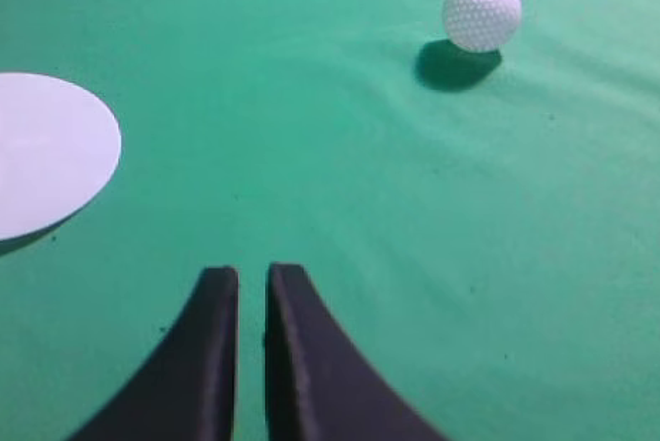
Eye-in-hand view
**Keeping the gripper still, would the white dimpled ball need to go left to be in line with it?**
Yes.

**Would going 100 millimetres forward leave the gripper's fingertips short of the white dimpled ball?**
Yes.

